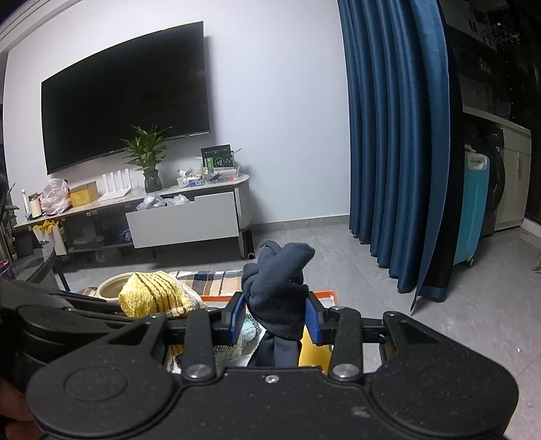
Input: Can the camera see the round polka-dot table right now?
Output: No.
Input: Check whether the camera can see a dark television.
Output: Yes.
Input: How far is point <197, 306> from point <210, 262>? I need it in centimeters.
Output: 132 centimetres.
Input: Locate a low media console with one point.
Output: <182, 220>
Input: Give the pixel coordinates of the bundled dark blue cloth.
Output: <280, 281>
